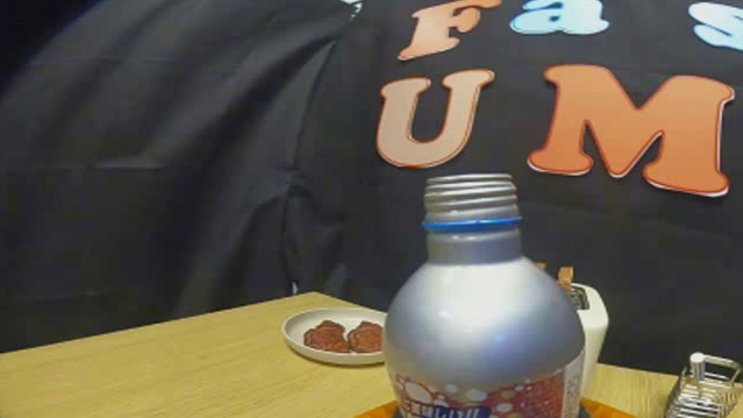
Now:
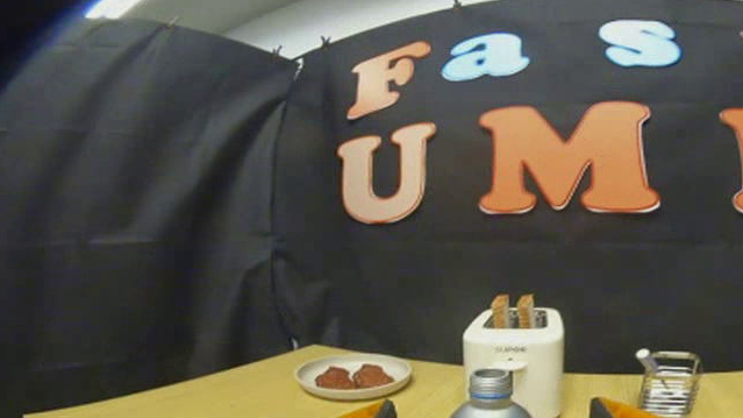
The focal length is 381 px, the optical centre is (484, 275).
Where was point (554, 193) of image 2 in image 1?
[614, 160]
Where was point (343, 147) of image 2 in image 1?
[388, 86]
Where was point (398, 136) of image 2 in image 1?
[450, 80]
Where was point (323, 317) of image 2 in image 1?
[331, 262]
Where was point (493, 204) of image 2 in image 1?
[544, 162]
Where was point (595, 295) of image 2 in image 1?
[635, 277]
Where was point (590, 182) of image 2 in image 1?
[656, 154]
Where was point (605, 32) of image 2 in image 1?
[695, 10]
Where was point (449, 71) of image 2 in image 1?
[518, 24]
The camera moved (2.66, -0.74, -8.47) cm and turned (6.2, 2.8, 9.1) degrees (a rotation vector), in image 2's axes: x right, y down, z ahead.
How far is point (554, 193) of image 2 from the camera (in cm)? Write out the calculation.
Same point in image 1: (614, 160)
Lens distortion: too large to triangulate
Depth: about 79.6 cm
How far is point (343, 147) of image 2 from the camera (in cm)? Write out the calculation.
Same point in image 1: (388, 86)
Lens distortion: too large to triangulate
Depth: about 98.7 cm
